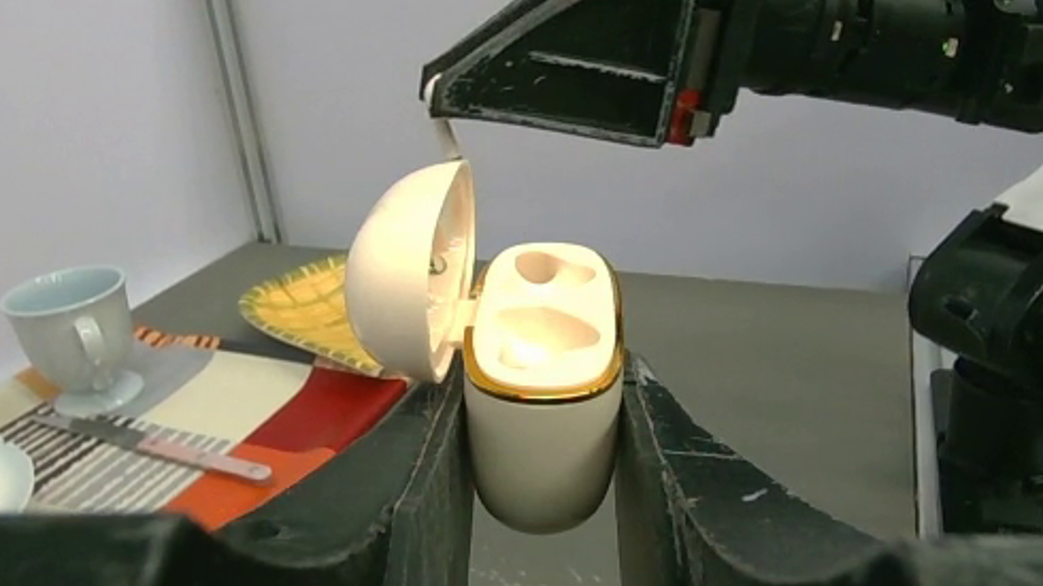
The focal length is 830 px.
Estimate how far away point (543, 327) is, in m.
0.13
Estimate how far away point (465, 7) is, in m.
0.82
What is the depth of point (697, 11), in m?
0.28
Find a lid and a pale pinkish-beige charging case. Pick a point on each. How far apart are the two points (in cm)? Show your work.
Lid: at (411, 256), depth ≈ 11.3 cm
Pale pinkish-beige charging case: at (535, 331), depth ≈ 12.6 cm
Difference in the image plane ≈ 2.0 cm
Depth difference = 12.6 − 11.3 = 1.3 cm
Total distance = √(difference in the image plane² + depth difference²) = √(2.0² + 1.3²) = 2.4 cm
